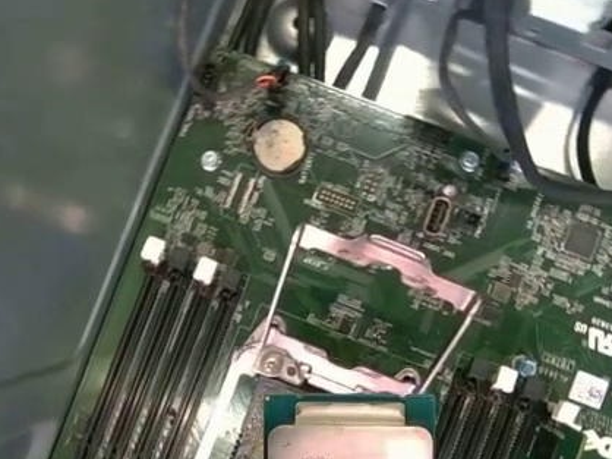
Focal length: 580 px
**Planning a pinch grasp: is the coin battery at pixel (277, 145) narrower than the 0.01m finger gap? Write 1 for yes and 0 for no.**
0

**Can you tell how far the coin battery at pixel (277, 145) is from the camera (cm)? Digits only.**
22.3

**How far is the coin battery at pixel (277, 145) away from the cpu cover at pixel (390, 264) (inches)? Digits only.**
2.5

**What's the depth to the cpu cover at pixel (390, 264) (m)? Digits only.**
0.225

